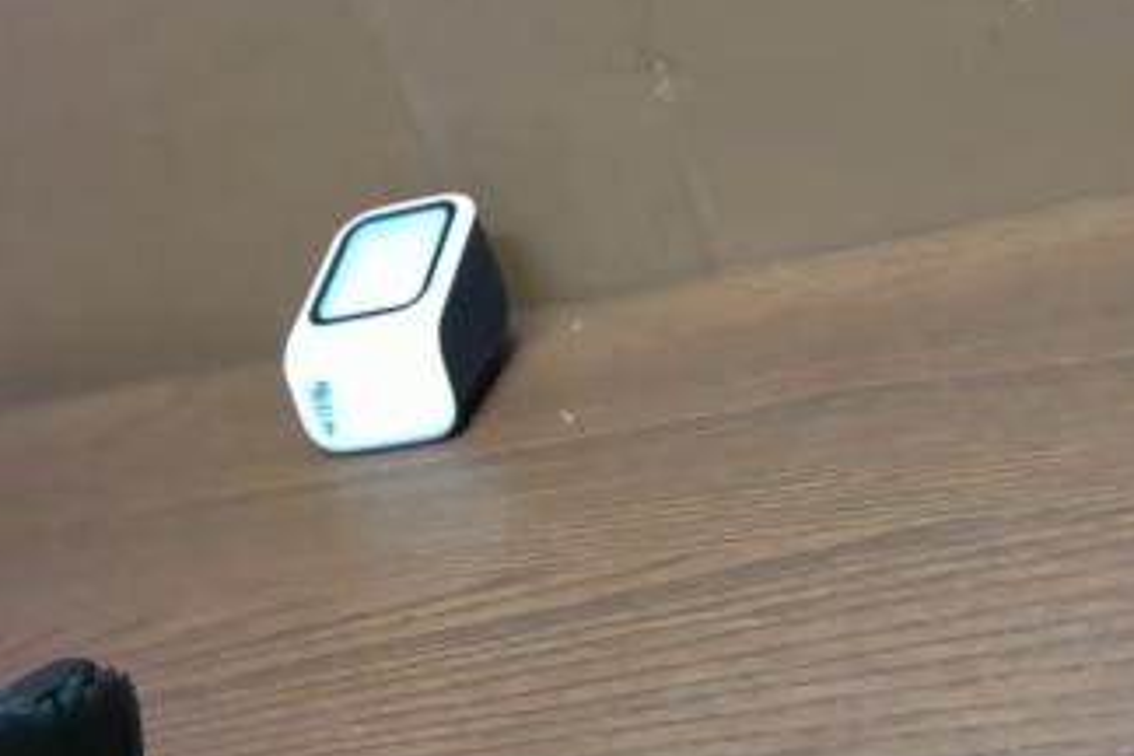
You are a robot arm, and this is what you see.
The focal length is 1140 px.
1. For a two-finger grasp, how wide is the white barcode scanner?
Approximately 12.1 centimeters
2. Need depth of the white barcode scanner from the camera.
Approximately 55.5 centimeters
